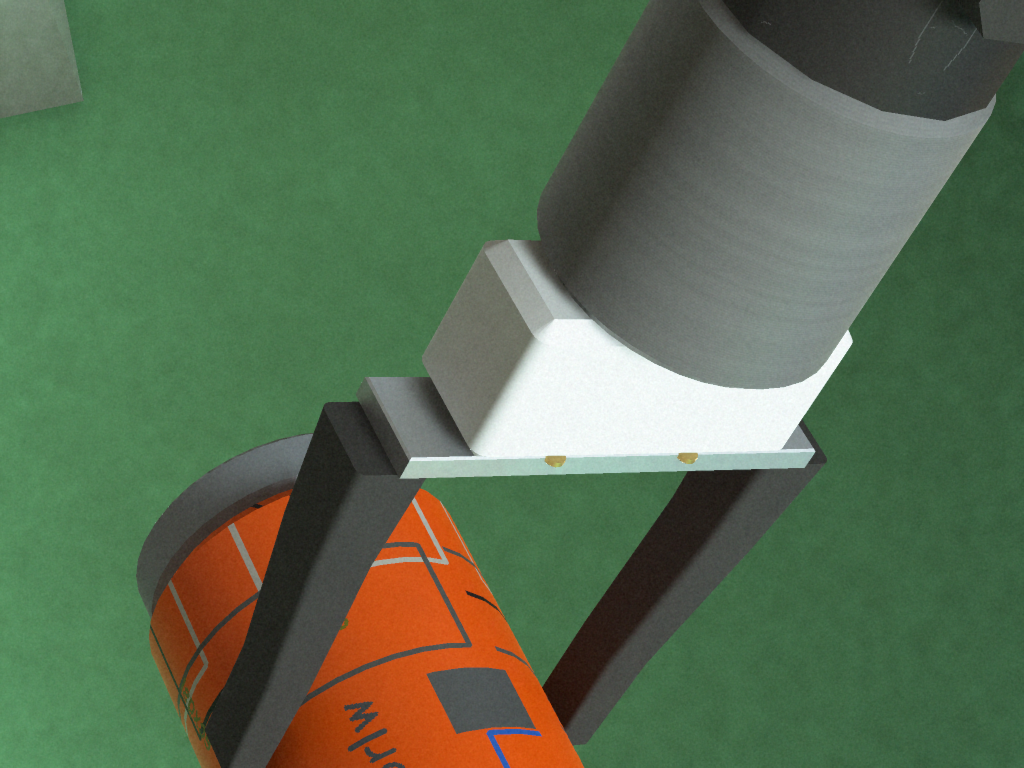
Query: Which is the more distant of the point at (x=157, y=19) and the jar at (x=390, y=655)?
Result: point at (x=157, y=19)
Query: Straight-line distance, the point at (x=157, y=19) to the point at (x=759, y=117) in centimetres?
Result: 144.9
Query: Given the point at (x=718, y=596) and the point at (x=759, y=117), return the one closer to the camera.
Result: point at (x=759, y=117)
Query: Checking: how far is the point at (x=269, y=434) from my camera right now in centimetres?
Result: 185.0
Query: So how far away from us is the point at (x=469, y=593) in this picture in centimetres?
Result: 67.9
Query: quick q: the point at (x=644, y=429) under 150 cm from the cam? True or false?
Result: True.
